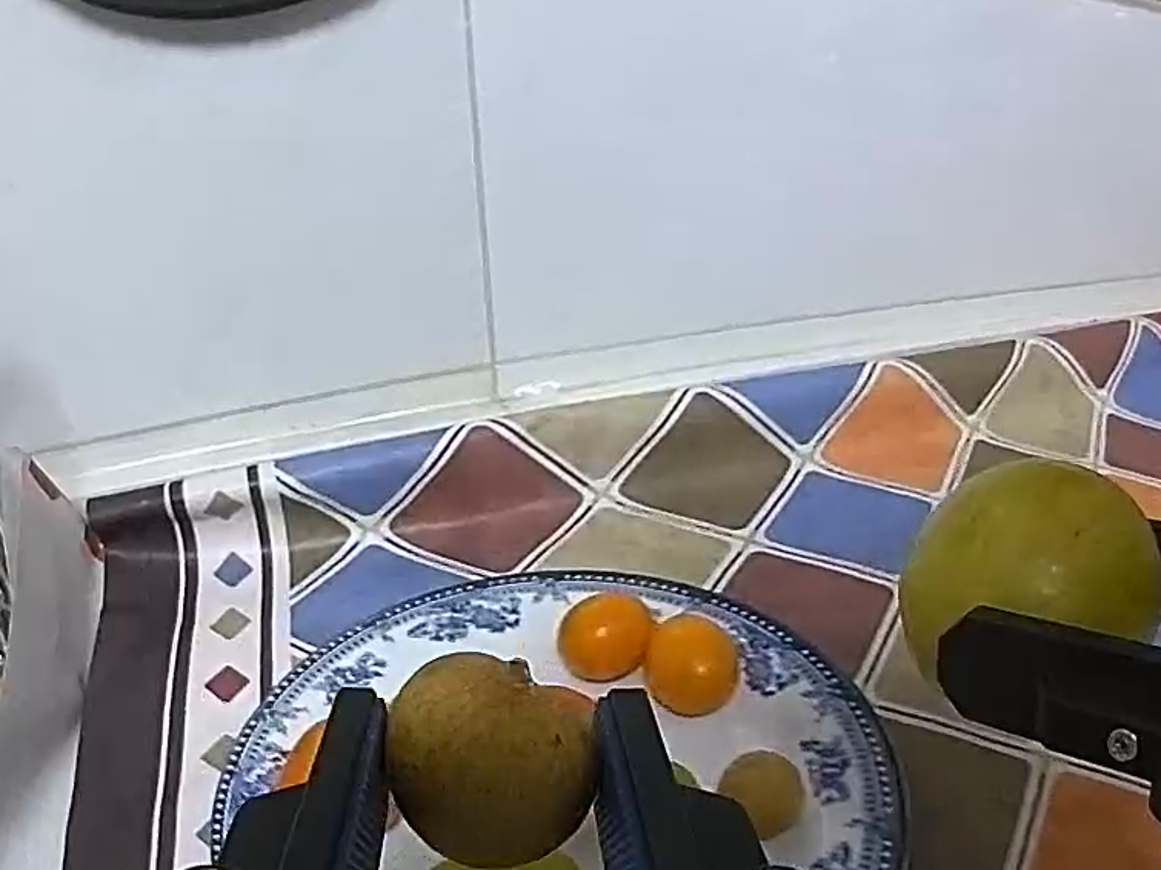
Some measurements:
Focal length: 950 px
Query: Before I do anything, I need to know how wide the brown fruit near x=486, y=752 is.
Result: Around 28 mm.
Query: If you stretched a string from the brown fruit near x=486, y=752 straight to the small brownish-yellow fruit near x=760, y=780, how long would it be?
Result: Around 189 mm.
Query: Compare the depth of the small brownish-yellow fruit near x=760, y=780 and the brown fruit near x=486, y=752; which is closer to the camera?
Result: The brown fruit.
